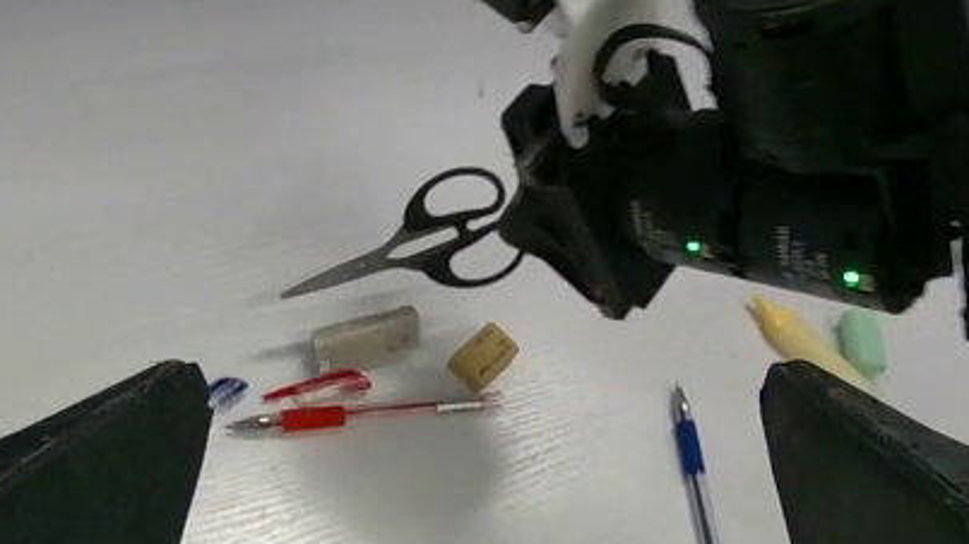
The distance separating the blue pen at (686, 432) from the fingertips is 37.2 cm.
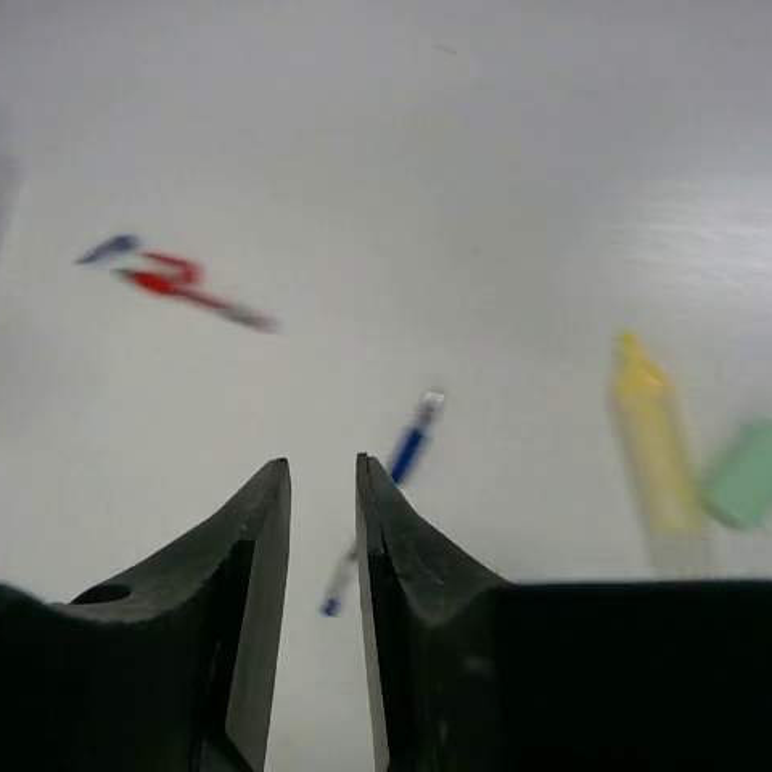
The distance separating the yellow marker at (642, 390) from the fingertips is 18.1 cm.
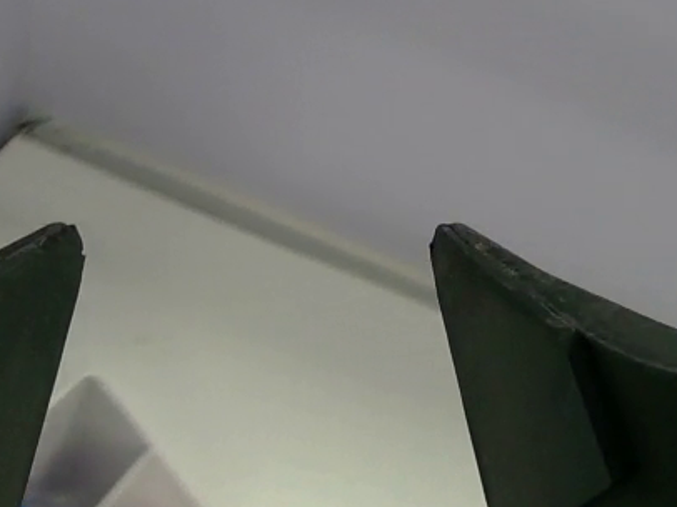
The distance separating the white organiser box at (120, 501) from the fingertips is 24.3 cm.
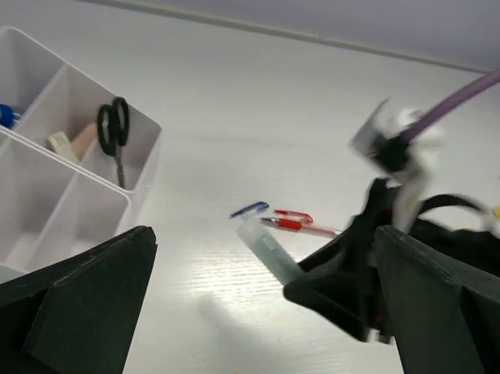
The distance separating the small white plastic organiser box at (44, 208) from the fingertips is 29.5 cm.
